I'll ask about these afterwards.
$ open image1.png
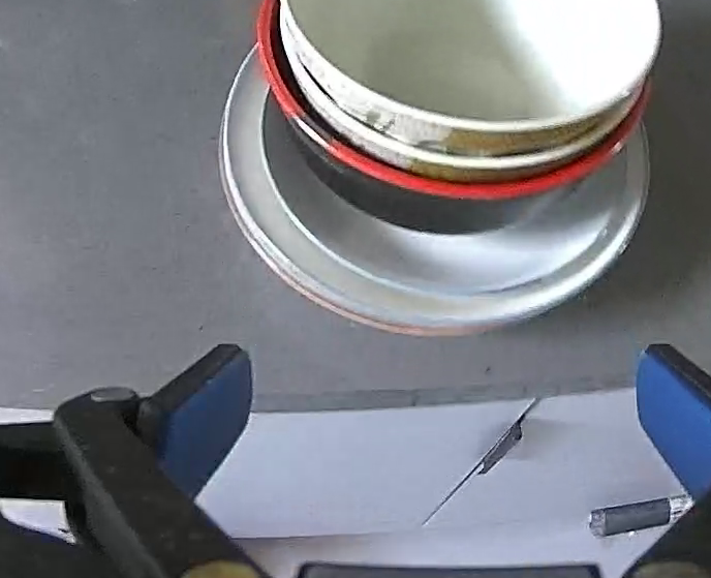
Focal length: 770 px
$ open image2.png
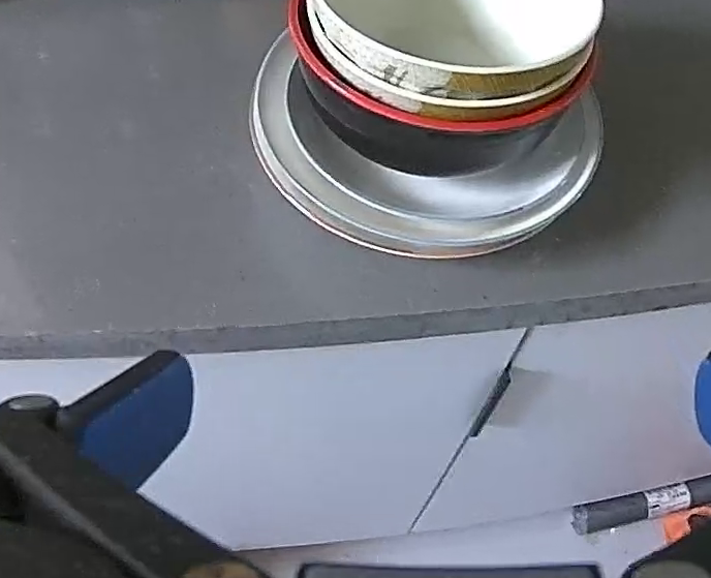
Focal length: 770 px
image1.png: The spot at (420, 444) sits 491 mm from the camera.
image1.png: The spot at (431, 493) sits 699 mm from the camera.
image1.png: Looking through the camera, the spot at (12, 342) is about 343 mm away.
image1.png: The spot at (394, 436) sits 469 mm from the camera.
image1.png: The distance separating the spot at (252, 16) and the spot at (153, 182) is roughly 126 mm.
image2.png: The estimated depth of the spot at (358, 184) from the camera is 397 mm.
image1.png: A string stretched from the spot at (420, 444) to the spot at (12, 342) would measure 263 mm.
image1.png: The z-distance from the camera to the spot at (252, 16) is 434 mm.
